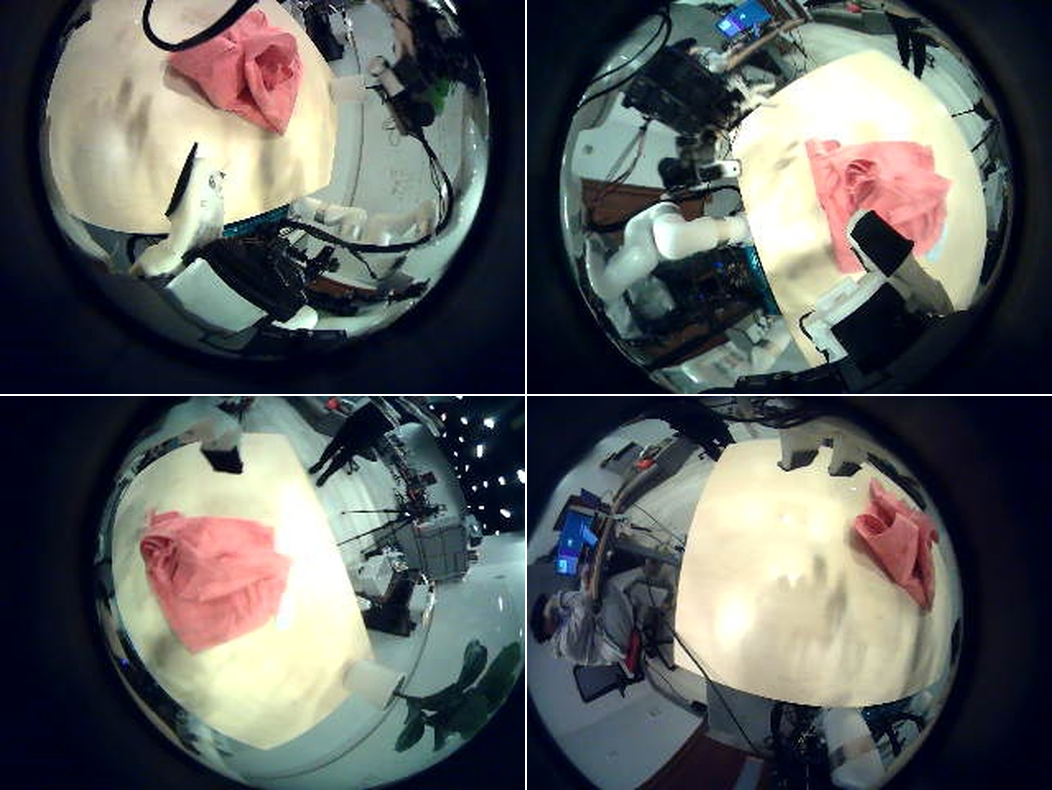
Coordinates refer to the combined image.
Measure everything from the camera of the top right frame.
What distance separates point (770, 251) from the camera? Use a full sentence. The z-distance from the camera to point (770, 251) is 35.8 centimetres.
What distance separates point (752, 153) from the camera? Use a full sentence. The z-distance from the camera to point (752, 153) is 43.1 centimetres.
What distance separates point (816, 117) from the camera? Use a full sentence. The z-distance from the camera to point (816, 117) is 32.3 centimetres.
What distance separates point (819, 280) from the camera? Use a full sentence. The z-distance from the camera to point (819, 280) is 27.8 centimetres.
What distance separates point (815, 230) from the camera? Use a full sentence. The z-distance from the camera to point (815, 230) is 30.0 centimetres.
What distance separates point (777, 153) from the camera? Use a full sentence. The z-distance from the camera to point (777, 153) is 37.8 centimetres.
